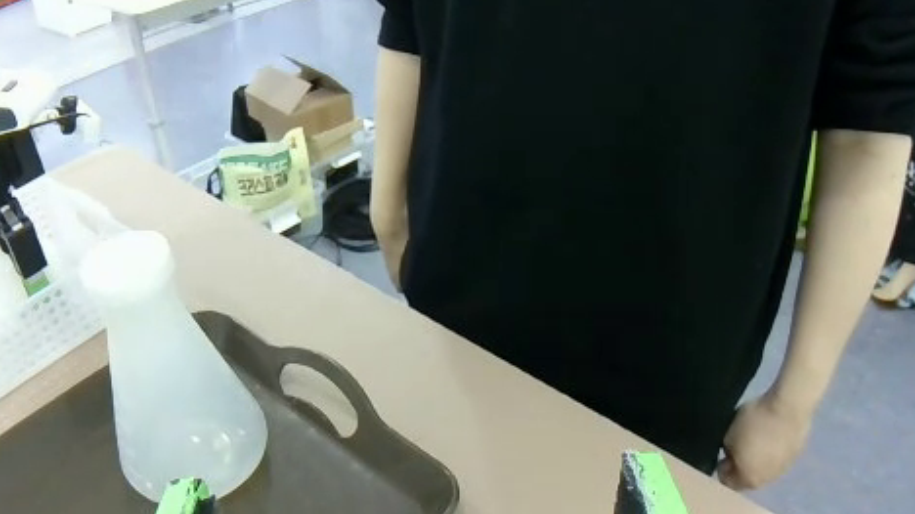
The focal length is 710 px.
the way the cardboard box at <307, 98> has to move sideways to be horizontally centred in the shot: right.
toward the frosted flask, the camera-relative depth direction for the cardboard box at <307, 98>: closer
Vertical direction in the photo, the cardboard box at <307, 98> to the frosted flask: down.
